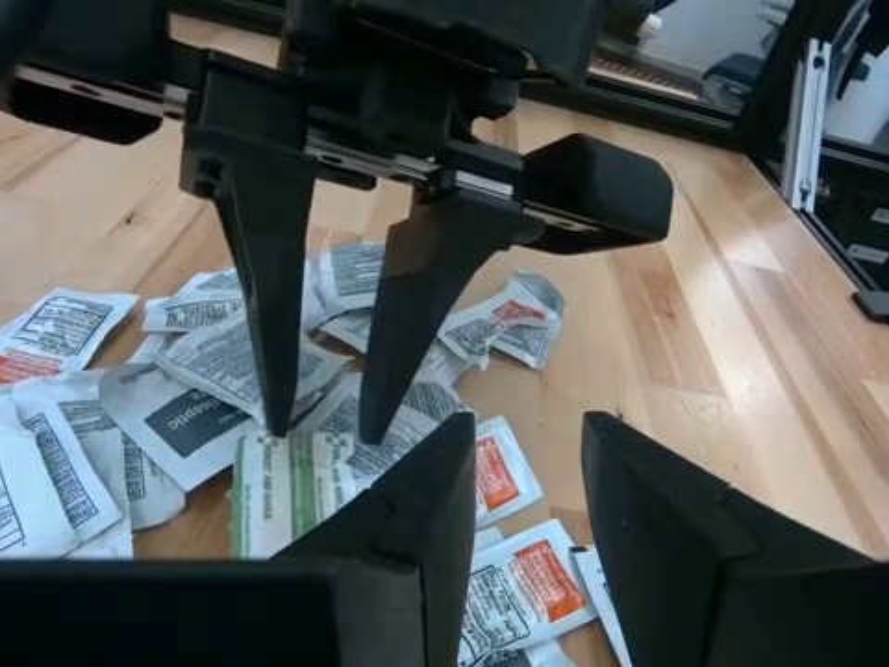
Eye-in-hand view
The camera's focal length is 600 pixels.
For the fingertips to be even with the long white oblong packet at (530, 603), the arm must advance 0.04 m.
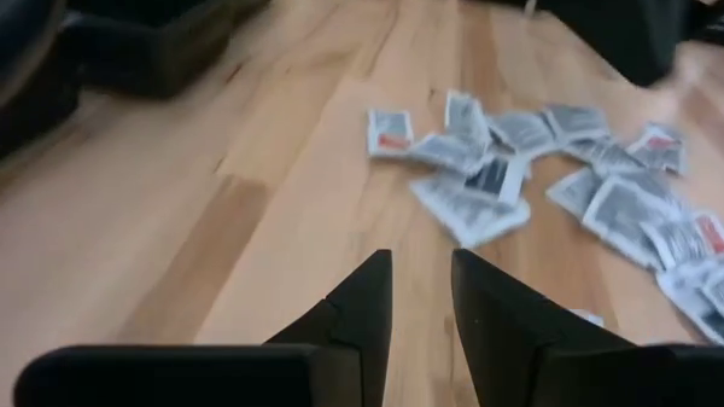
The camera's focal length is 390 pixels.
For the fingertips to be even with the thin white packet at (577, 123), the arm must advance 0.20 m.
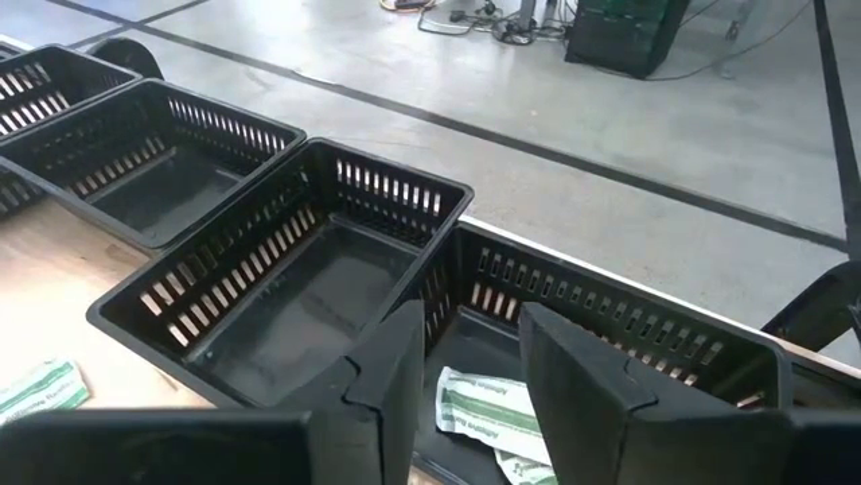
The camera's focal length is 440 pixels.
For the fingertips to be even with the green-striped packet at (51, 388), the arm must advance 0.08 m.
